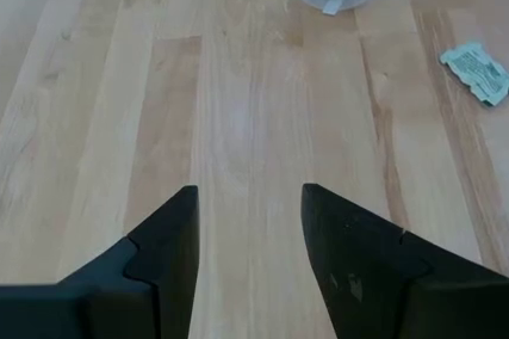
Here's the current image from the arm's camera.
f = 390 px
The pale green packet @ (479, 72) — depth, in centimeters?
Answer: 28.6 cm
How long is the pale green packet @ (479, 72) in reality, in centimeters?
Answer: 5.1 cm
